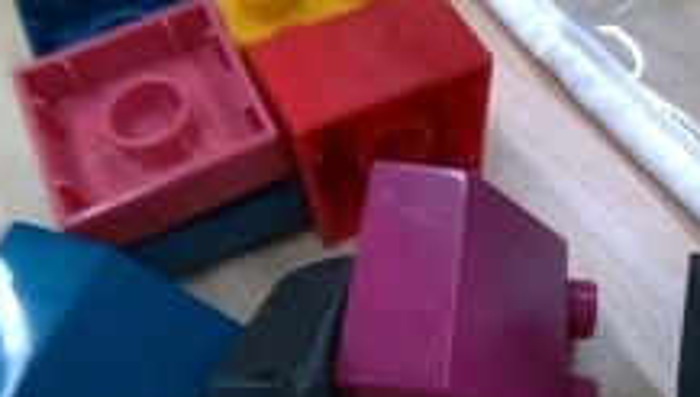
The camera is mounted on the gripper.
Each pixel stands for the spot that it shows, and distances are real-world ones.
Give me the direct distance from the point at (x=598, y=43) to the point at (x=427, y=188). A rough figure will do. around 3 inches
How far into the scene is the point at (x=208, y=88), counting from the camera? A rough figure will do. around 5 inches
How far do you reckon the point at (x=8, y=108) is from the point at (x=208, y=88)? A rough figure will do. around 2 inches
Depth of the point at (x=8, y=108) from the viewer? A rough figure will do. around 6 inches
